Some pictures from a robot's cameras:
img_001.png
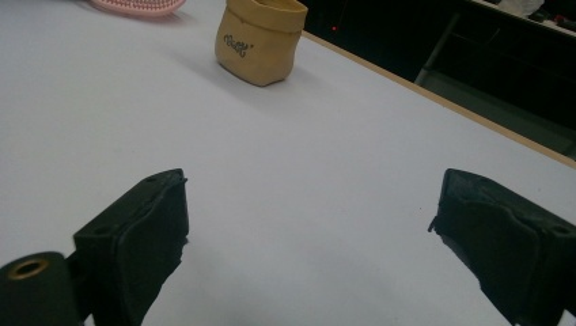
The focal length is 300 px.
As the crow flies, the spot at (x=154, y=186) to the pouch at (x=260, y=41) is 228mm.
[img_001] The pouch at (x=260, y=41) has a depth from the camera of 274mm.
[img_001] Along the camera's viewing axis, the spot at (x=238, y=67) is 297mm out.
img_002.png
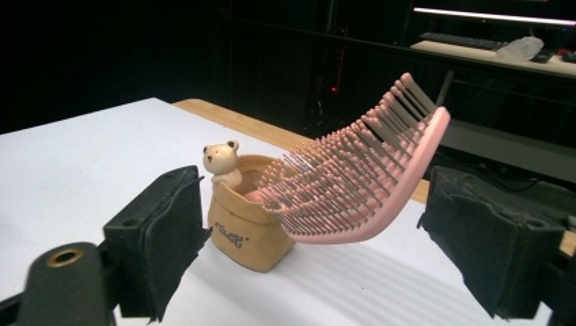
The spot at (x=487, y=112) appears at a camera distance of 1378mm.
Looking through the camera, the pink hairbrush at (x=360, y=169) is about 106mm away.
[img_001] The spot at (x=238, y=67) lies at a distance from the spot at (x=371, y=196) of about 182mm.
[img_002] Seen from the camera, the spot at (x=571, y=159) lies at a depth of 1250mm.
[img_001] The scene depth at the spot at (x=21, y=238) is 134mm.
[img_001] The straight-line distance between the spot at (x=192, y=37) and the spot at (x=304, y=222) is 293mm.
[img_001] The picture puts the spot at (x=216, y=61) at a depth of 326mm.
